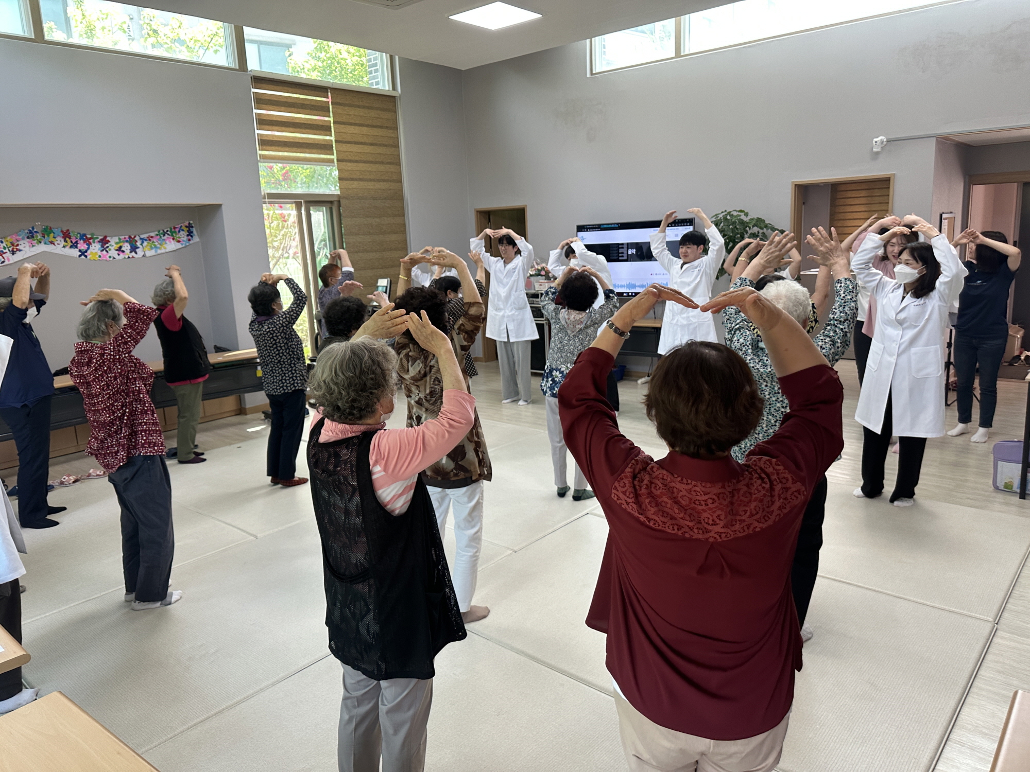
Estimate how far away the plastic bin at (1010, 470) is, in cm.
427.0
